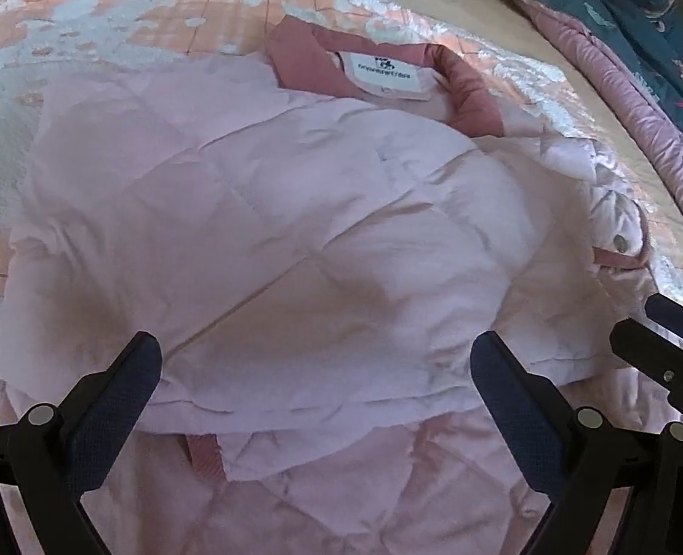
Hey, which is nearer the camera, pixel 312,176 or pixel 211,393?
pixel 211,393

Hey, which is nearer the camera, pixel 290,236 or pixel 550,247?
pixel 290,236

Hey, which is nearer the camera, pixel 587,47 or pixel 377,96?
pixel 377,96

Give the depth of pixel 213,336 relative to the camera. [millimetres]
I'd estimate 125 mm.

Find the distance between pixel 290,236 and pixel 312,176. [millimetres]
It comes to 33 mm.

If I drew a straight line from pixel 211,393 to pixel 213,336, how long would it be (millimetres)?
My estimate is 20 mm.

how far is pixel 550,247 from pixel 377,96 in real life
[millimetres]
Approximately 194 mm.

